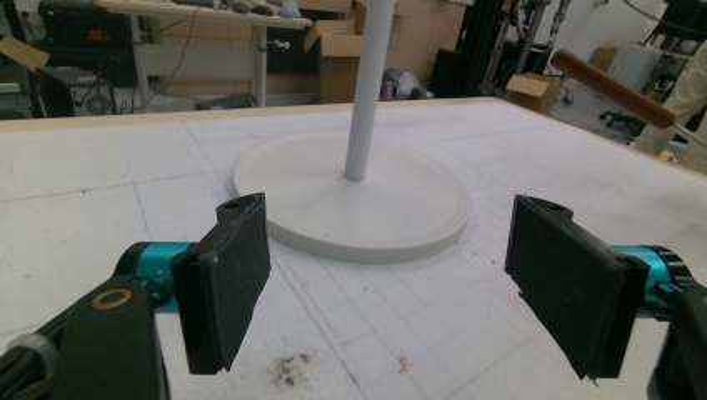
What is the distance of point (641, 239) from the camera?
1.076ft

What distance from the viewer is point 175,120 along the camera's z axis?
16.43 inches

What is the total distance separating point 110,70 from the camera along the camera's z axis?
7.871ft

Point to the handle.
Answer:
(611, 87)

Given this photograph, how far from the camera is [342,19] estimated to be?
105.18 inches

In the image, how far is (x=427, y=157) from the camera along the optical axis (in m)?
0.39

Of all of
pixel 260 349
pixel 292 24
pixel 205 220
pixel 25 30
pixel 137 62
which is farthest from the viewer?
pixel 25 30

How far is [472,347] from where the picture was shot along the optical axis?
7.86 inches

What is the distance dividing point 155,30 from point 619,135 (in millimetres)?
3658

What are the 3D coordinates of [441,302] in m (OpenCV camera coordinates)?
(0.054, 0.064, 0.226)

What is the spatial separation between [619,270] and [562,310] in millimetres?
20

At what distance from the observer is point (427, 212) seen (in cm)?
29.6

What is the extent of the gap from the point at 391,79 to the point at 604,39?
3.21 m

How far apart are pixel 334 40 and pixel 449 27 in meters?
1.63

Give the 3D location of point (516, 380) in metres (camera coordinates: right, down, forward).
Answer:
(0.084, 0.093, 0.185)

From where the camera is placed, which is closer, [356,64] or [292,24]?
[292,24]

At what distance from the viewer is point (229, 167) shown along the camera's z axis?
1.109 feet

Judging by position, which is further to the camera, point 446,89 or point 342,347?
point 446,89
